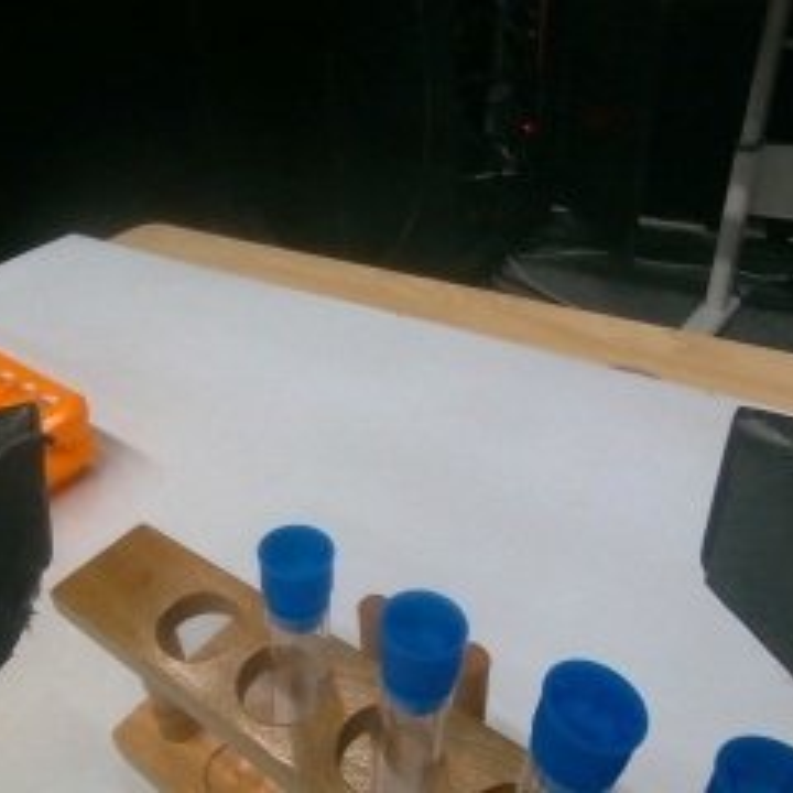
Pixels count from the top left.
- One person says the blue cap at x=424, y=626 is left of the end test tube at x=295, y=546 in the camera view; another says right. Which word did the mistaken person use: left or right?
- Left.
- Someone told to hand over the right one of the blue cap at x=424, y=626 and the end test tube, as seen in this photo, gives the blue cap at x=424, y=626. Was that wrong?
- No.
